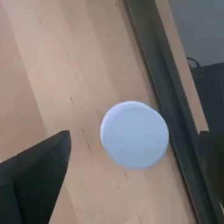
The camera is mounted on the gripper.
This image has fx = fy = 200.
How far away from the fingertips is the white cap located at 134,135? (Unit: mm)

approximately 7 millimetres

